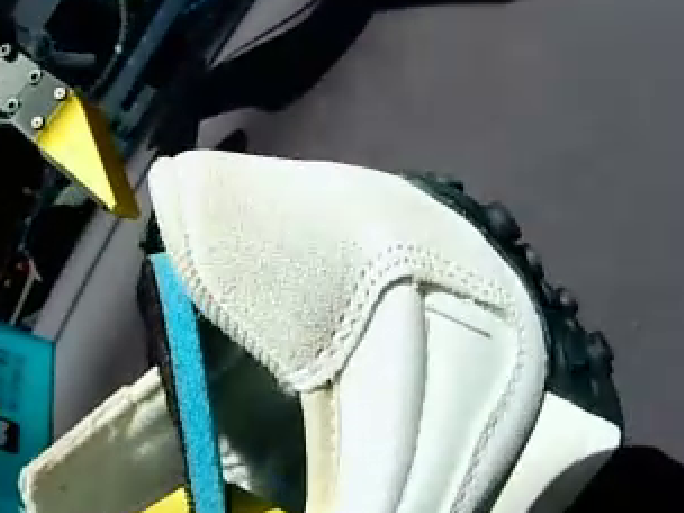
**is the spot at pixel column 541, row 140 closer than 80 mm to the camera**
no

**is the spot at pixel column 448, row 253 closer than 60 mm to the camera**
no

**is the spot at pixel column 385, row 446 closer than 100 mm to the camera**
yes

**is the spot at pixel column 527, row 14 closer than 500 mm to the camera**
yes

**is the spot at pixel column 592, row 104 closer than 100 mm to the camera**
no

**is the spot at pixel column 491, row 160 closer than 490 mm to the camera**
yes

